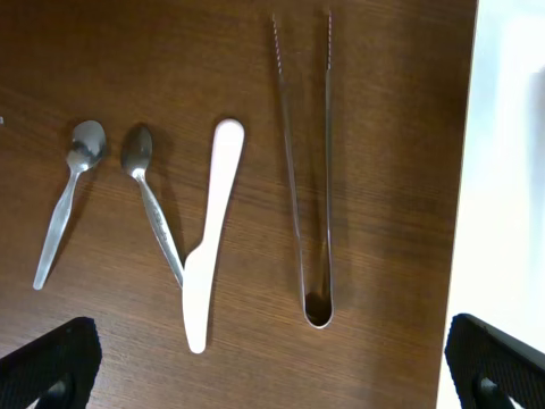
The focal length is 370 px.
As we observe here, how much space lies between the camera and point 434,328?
264mm

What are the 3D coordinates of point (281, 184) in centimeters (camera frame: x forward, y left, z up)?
(27.6, -0.6, 1.5)

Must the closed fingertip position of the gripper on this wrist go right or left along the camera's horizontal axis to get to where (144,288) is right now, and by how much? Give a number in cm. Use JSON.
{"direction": "left", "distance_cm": 9.7}

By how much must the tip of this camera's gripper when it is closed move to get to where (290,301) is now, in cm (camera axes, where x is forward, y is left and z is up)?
(17.7, -1.3, -3.8)

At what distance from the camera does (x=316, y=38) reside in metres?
0.278

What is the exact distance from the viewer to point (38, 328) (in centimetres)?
28.7

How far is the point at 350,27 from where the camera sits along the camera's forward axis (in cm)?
27.7

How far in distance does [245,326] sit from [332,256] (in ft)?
0.272

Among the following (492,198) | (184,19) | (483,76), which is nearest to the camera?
(483,76)

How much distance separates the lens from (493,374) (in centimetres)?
7.6

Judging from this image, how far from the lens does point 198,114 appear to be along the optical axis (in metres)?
0.283

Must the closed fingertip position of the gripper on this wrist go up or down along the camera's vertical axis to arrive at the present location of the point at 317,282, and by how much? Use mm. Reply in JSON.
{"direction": "down", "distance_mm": 23}

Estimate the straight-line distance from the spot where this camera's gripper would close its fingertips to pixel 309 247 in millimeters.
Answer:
180

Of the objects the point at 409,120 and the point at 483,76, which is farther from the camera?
the point at 409,120

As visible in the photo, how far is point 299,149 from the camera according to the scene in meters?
0.276

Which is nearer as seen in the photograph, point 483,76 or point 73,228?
point 483,76

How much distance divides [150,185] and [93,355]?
0.665 feet

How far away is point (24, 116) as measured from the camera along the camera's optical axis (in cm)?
29.5

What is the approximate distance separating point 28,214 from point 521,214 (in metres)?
0.372

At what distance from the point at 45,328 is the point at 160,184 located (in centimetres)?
14.5

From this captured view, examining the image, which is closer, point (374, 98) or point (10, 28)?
point (374, 98)

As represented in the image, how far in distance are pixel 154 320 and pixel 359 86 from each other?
234 mm

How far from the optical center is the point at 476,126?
21.9cm

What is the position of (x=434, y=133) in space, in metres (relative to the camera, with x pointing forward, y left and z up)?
(0.269, -0.119, 0.052)

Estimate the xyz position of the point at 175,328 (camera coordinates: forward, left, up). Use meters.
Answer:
(0.279, 0.073, -0.094)

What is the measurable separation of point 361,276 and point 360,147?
95 mm

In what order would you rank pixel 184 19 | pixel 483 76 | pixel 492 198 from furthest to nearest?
pixel 184 19 → pixel 492 198 → pixel 483 76
